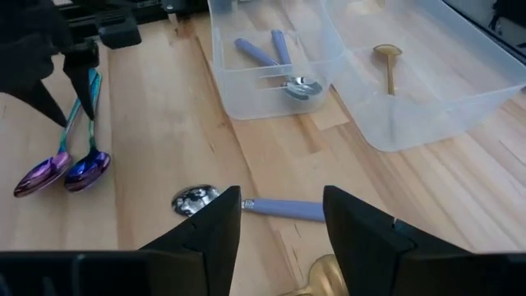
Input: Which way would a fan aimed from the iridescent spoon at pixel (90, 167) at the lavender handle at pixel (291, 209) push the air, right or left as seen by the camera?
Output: right
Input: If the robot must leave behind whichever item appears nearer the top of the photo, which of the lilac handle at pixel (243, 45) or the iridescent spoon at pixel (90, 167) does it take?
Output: the iridescent spoon
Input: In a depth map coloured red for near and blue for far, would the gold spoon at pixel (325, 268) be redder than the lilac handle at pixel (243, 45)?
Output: yes
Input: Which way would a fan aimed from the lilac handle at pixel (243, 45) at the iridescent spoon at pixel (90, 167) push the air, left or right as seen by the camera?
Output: left
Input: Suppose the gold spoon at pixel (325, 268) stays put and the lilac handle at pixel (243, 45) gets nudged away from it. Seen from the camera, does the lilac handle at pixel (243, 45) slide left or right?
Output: left
